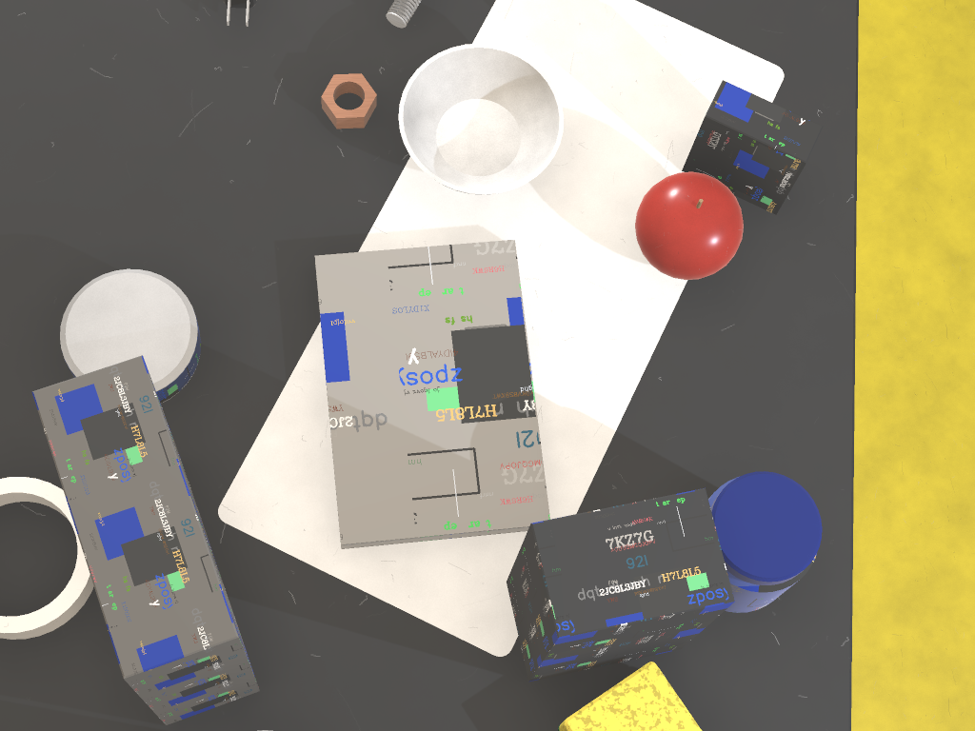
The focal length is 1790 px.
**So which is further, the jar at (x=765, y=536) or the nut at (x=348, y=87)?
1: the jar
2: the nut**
2

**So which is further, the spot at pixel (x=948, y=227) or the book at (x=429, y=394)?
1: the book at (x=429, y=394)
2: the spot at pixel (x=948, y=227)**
2

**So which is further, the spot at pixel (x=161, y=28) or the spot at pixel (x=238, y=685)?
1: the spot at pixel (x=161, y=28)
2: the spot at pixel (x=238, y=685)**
1

